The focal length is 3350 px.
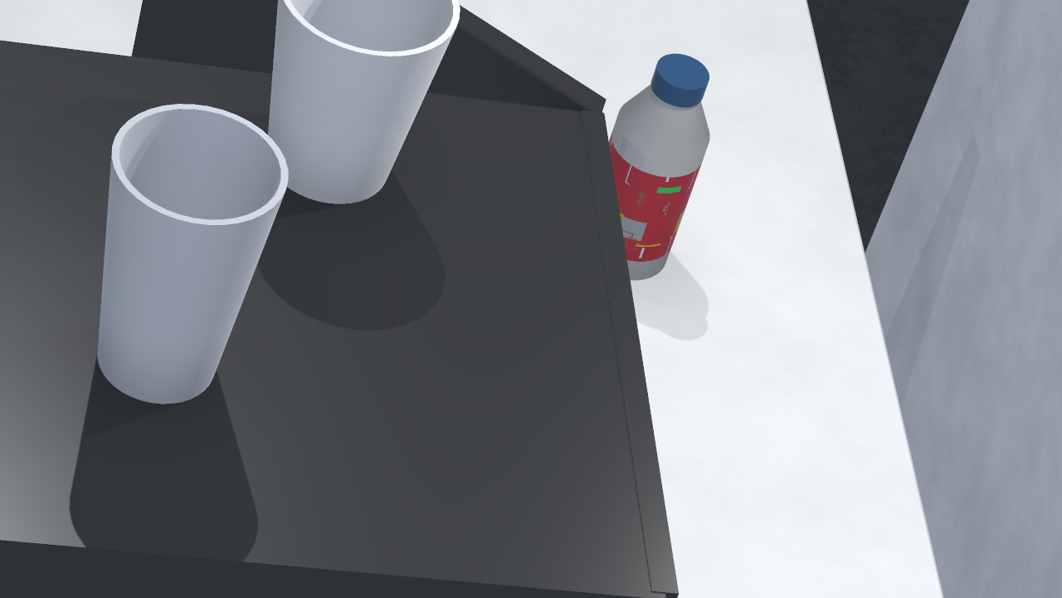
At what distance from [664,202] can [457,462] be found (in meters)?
0.51

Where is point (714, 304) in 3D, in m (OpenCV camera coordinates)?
(0.105, 0.003, 1.907)

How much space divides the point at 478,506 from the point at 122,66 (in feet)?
0.95

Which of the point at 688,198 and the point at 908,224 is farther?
the point at 908,224

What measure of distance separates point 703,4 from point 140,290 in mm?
850

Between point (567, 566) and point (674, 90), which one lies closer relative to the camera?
point (567, 566)

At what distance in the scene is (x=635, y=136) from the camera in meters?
1.84

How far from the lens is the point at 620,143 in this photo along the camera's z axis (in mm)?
1853

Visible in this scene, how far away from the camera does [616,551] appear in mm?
1369

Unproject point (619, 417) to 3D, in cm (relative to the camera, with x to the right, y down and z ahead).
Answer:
(3.8, 5.0, 142.6)

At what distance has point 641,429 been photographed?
1423 millimetres

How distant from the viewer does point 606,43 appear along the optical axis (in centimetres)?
205.7

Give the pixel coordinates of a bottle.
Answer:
[659, 159]

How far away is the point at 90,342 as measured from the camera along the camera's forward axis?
138.5 centimetres

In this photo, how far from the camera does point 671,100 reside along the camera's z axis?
1.83 meters

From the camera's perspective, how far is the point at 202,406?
1373 millimetres

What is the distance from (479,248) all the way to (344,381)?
0.369ft

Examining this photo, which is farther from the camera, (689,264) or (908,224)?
(908,224)
